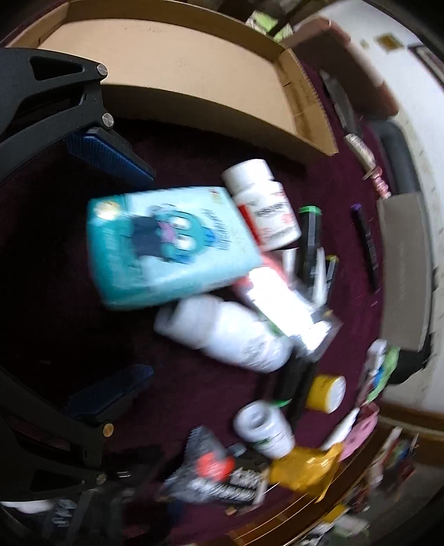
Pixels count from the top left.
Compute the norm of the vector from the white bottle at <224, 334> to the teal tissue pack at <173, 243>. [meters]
0.05
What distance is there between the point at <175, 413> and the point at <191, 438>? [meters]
0.03
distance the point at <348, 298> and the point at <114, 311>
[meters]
0.25
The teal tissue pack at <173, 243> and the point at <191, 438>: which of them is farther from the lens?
point at <191, 438>
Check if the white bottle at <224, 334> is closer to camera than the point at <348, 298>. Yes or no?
Yes
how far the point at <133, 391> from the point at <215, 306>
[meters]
0.06
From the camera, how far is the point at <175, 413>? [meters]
0.12
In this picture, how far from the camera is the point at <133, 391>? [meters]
0.08
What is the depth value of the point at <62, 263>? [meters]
0.09
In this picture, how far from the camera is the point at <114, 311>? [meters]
0.10
